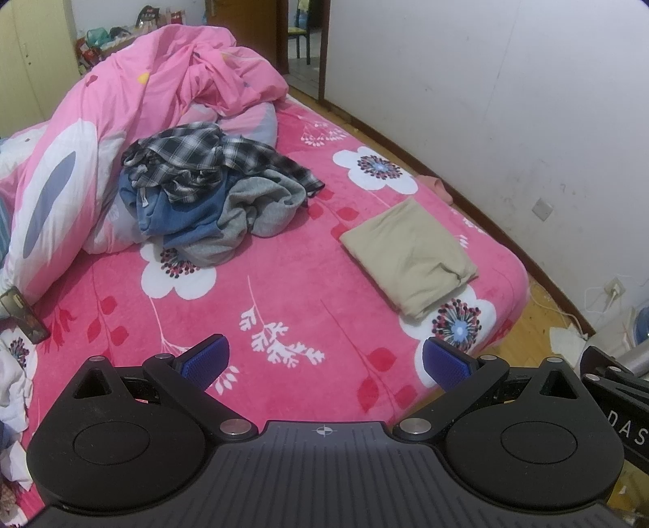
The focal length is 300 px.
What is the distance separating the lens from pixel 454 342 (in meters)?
0.53

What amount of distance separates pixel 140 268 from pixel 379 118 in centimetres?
162.6

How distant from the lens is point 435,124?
1.38m

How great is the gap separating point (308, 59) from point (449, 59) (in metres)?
2.30

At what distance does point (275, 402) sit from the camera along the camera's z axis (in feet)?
1.50

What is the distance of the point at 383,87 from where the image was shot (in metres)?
1.53

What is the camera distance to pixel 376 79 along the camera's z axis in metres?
1.54

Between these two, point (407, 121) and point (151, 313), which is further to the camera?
point (407, 121)

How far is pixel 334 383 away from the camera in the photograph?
0.48 meters

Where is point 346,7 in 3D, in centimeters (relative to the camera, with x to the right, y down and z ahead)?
(13.7, -158.3, 136.2)

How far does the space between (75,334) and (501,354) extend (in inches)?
54.26

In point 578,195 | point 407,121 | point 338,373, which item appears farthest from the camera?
point 407,121

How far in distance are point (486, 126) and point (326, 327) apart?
1199mm

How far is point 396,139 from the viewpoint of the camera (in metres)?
1.68

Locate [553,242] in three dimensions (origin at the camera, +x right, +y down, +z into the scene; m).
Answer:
(1.043, -0.095, 1.080)

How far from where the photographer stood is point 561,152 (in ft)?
2.82

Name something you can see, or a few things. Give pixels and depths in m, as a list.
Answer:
- black-and-white plaid shirt [195, 163]: 0.523 m
- pale pink quilt [162, 89]: 0.645 m
- grey knit garment [260, 207]: 0.659 m
- flat rectangle [410, 252]: 0.599 m
